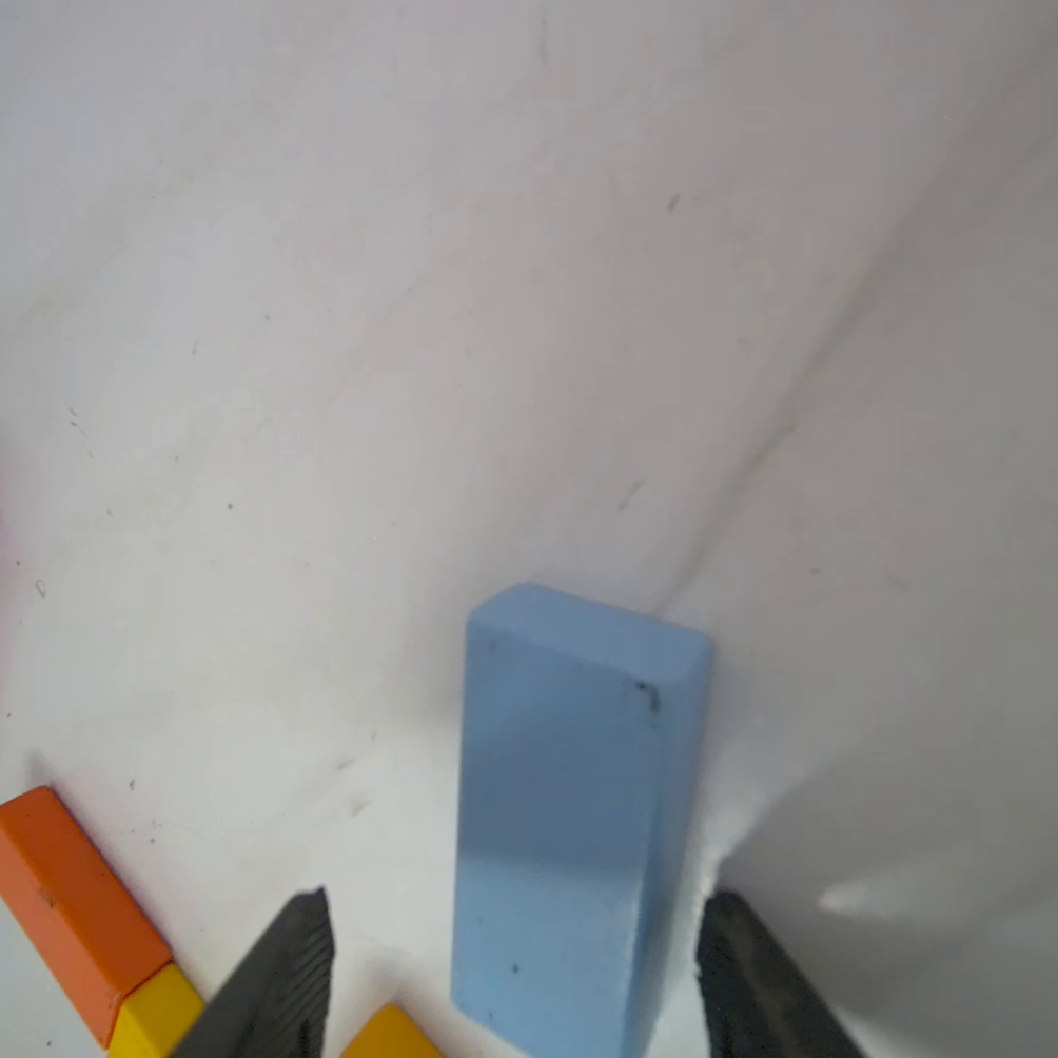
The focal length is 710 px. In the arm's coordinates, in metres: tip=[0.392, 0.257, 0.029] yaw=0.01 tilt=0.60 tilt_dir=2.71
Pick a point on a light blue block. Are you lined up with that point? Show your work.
Light blue block: at (571, 833)
Where the gripper would land if it went straight down: (513, 942)
Error right in the image ~ 0.008 m
Error up in the image ~ 0.020 m
Image right, in the arm's axes = (cos(yaw), sin(yaw)) = (cos(0.01), sin(0.01)) = (1.000, 0.010)
Image up, in the arm's axes = (-sin(yaw), cos(yaw)) = (-0.010, 1.000)
Move = error right * image right + error up * image up = 0.008 * (1.000, 0.010) + 0.020 * (-0.010, 1.000) = (0.008, 0.020) m
New position = tip + move = (0.392, 0.257) + (0.008, 0.020) = (0.400, 0.277) m
Distance to move = sqrt(0.008**2 + 0.020**2) = 0.022 m
Lined up (within 0.02 m)? 0.022 >= 0.02, so no
